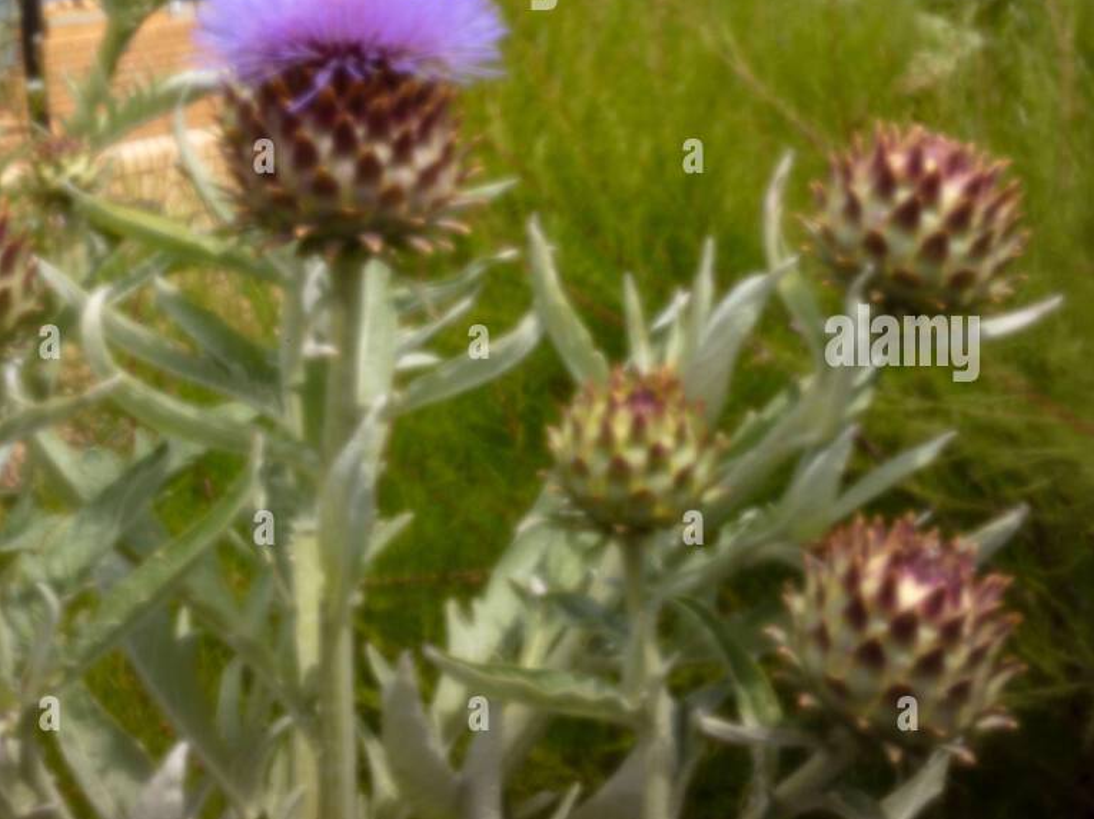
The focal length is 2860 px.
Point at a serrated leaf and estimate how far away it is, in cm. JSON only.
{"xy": [158, 575], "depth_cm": 107.7}
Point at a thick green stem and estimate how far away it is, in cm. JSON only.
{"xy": [339, 613], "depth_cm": 108.8}
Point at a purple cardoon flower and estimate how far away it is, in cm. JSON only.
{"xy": [346, 90], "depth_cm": 106.4}
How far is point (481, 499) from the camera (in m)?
1.359
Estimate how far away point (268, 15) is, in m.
1.071
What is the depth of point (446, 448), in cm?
138.5
